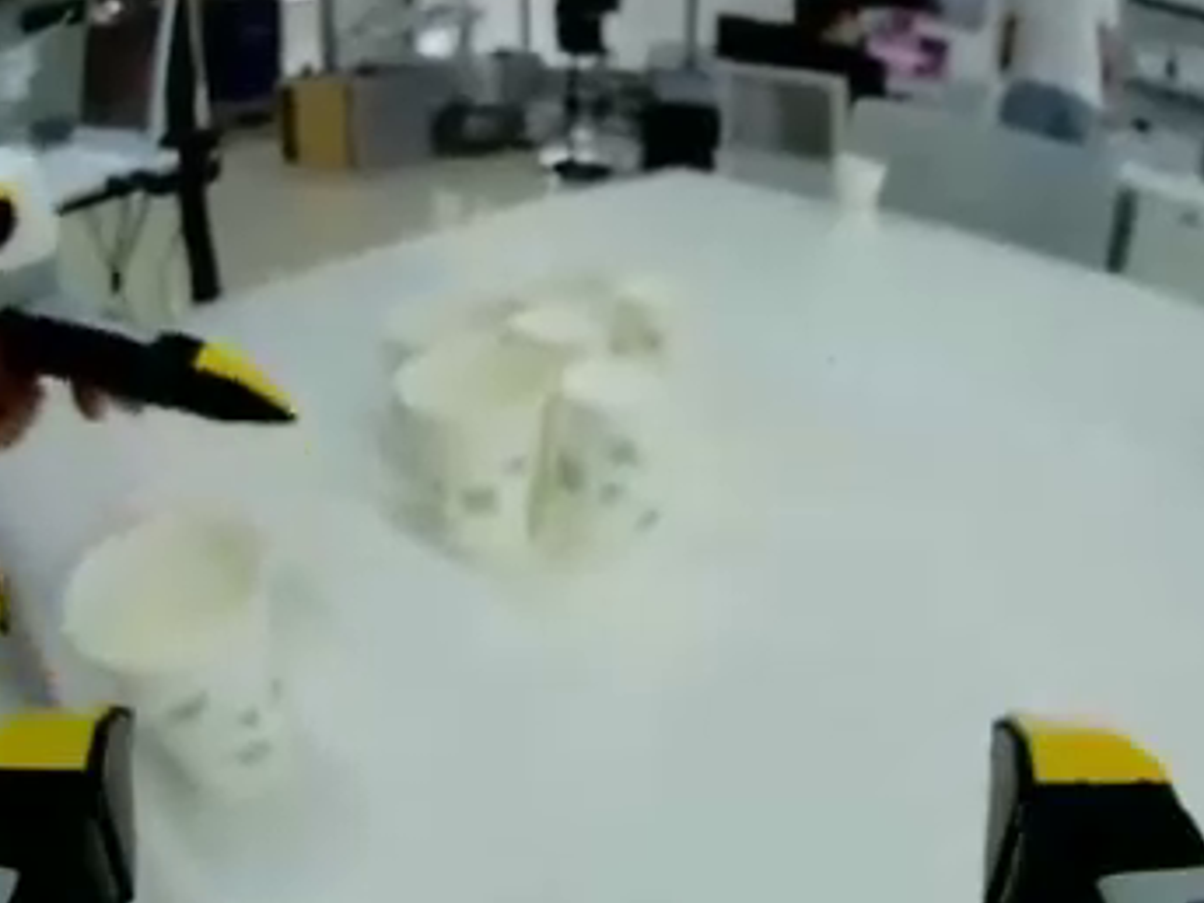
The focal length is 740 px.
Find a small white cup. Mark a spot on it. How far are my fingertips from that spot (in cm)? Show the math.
Where the fingertips would meet: pixel (607, 697), depth ≈ 12.8 cm
Small white cup: pixel (610, 404), depth ≈ 31.6 cm
Ahead = object depth − fingertip depth = 31.6 − 12.8 = 18.8 cm
Right of the fingertips ≈ 1.6 cm
Down from the fingertips ≈ -5.1 cm
Distance = √(ahead² + right² + down²) = √(18.8² + 1.6² + (-5.1)²) = 19.5 cm
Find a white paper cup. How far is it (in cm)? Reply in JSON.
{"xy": [169, 610], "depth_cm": 20.1}
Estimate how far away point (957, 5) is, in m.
2.328
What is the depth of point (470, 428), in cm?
31.8
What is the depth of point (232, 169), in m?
4.982
